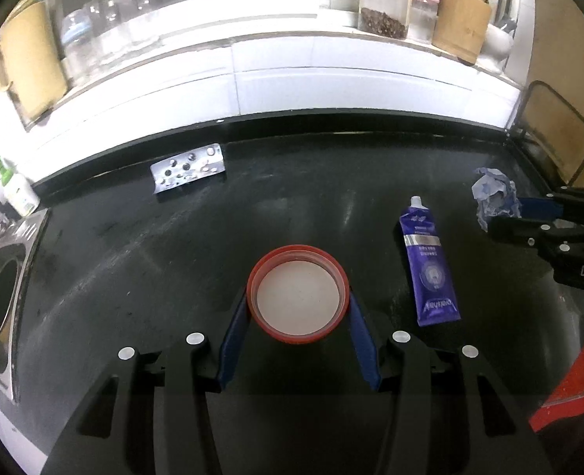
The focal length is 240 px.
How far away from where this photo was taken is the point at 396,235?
264mm

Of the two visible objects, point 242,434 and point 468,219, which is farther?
point 468,219

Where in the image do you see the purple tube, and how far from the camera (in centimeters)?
(430,268), 22.6 centimeters

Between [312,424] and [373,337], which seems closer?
[373,337]

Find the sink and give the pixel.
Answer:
(0, 292)

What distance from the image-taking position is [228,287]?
0.759 feet

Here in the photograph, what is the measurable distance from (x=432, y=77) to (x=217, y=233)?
0.435 metres

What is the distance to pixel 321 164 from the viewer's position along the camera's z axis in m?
0.331

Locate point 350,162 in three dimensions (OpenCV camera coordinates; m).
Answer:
(0.085, -0.110, 0.334)

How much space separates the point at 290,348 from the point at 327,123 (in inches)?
13.17

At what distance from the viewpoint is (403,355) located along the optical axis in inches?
2.61

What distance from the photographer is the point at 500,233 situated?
0.865ft

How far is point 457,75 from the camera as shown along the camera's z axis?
11.40 inches

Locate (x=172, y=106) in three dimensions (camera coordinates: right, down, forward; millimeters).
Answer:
(-188, -204, 303)

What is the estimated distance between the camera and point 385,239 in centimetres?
26.1

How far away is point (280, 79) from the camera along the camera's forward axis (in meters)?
0.303

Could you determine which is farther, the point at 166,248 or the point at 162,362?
the point at 166,248

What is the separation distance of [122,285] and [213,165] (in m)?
0.208

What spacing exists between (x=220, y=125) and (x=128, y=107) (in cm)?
16.7

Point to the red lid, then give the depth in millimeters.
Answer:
(298, 294), 118 millimeters
